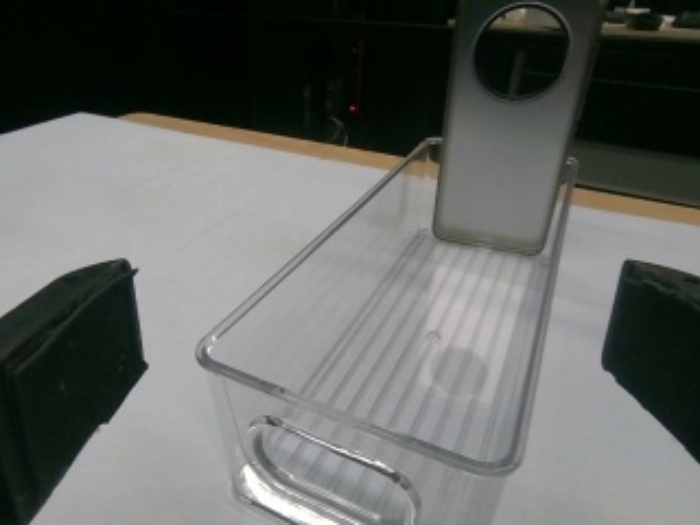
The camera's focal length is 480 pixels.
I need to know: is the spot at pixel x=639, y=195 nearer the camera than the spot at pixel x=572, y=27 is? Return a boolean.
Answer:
false
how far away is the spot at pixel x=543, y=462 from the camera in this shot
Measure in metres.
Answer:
0.205 m
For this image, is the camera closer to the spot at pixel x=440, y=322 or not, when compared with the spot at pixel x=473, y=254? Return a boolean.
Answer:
true
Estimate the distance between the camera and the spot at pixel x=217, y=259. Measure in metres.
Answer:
0.335 m
